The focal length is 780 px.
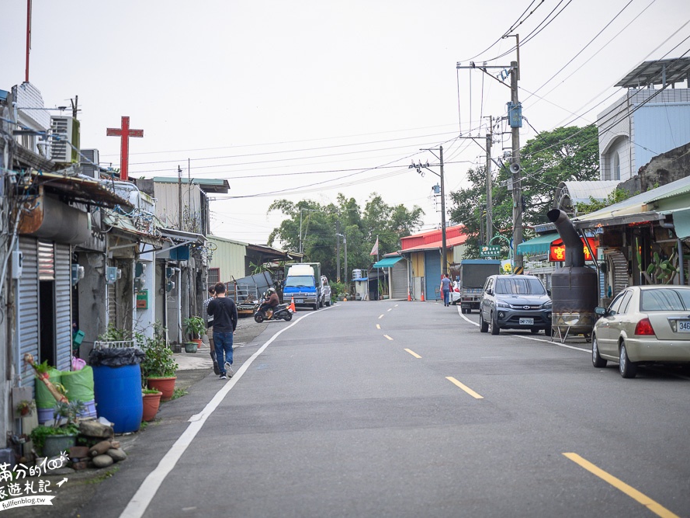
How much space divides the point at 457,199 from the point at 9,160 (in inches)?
2369

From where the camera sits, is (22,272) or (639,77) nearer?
(22,272)

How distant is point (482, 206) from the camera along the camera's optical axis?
58.8 meters

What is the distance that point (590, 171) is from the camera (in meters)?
47.9

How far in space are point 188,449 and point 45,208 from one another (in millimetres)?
3445

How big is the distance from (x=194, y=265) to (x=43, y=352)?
54.2 ft

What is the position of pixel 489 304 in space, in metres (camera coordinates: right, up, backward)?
(4.58, -1.45, -24.63)

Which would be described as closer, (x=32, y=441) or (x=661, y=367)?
(x=32, y=441)

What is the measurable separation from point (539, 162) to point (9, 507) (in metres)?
45.5

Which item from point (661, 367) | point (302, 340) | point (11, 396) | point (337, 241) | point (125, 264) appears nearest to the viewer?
point (11, 396)

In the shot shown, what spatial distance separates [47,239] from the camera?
10.3 meters

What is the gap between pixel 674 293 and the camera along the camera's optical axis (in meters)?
12.9

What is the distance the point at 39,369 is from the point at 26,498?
7.18 feet

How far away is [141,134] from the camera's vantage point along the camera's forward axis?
20.6 m

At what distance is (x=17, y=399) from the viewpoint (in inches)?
324

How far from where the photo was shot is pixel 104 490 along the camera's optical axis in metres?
6.80

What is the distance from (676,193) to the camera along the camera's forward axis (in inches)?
626

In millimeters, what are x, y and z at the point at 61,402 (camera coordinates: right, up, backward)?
(-3175, -1609, -8708)

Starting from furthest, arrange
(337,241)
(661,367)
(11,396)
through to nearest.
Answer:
(337,241)
(661,367)
(11,396)

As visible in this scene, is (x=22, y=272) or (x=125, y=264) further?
(x=125, y=264)

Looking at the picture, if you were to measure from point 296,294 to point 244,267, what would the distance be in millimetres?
5986

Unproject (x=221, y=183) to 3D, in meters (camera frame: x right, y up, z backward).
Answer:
(-6.30, 3.85, -39.67)

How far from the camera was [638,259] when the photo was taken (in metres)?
22.8
